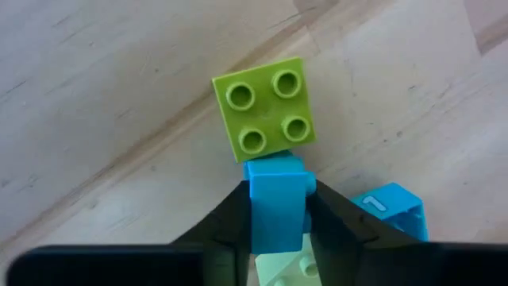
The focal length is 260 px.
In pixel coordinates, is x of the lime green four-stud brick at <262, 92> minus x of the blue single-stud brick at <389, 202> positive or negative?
negative
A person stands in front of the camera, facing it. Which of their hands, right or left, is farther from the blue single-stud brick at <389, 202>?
right
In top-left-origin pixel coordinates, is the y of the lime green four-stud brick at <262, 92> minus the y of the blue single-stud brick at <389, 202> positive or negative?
negative
